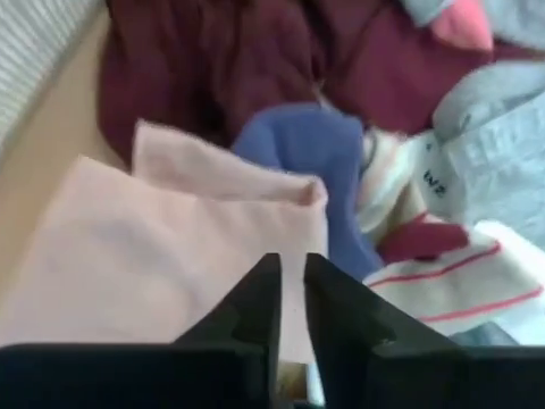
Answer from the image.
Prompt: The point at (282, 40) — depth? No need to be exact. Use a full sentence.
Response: The range from the camera to the point at (282, 40) is 16 centimeters.

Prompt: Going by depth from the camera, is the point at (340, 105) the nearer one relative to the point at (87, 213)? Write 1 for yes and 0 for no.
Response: 0

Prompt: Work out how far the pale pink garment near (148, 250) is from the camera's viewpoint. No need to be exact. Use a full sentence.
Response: The distance between the lens and the pale pink garment near (148, 250) is 16 centimeters.

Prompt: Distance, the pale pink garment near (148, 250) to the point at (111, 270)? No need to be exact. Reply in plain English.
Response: Straight-line distance, the pale pink garment near (148, 250) to the point at (111, 270): 2 centimeters.

